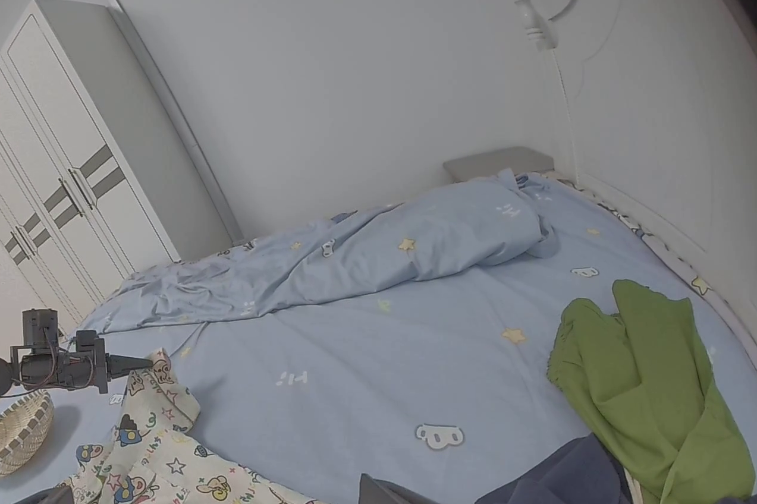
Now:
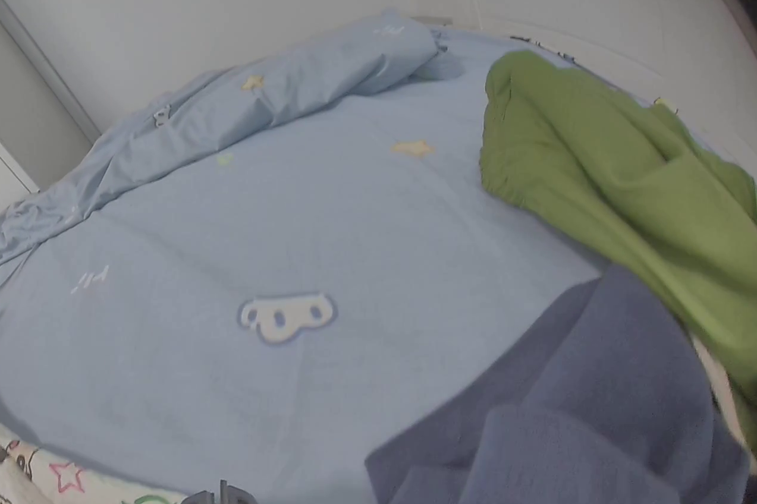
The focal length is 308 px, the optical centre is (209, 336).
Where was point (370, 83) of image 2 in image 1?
[491, 259]
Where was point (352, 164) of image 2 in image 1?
[476, 342]
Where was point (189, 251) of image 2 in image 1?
[375, 381]
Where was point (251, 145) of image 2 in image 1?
[404, 297]
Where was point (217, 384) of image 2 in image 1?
[406, 465]
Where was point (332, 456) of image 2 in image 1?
[460, 500]
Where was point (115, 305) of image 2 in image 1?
[324, 406]
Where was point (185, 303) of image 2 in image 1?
[380, 417]
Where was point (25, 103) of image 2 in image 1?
[177, 180]
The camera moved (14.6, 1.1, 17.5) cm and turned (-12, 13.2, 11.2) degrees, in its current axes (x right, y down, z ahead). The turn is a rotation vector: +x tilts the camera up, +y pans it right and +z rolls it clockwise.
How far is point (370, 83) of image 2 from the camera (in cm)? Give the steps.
Same point in image 1: (491, 259)
Lens distortion: too large to triangulate
Depth by eye ≈ 29.7 cm
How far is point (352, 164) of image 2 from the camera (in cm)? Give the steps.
Same point in image 1: (476, 342)
Lens distortion: too large to triangulate
Depth by eye ≈ 22.2 cm
